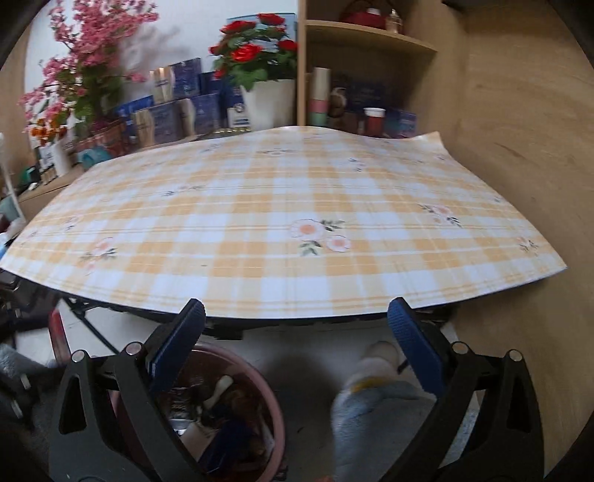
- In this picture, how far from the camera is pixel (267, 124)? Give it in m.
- ~0.626 metres
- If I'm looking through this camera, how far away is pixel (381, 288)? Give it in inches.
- ~7.3 inches
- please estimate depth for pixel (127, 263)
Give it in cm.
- ~20.0 centimetres
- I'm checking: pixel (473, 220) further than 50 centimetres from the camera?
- No
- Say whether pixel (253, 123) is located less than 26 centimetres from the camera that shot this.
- No
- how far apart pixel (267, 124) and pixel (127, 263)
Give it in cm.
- ~57.2 centimetres
